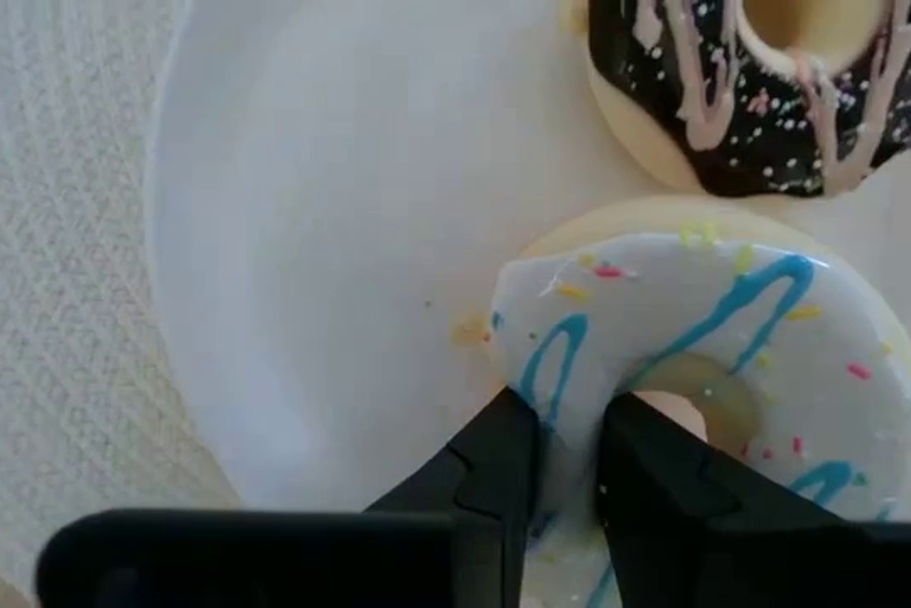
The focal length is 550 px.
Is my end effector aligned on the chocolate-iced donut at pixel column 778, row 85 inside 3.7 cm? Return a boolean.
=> false
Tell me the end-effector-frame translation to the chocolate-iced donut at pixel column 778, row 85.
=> right 4.6 cm / up 6.0 cm / forward 1.9 cm
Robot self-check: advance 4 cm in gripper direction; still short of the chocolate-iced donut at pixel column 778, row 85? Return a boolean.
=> false
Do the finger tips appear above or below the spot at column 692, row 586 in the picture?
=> above
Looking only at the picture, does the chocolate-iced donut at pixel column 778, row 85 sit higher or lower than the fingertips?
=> higher
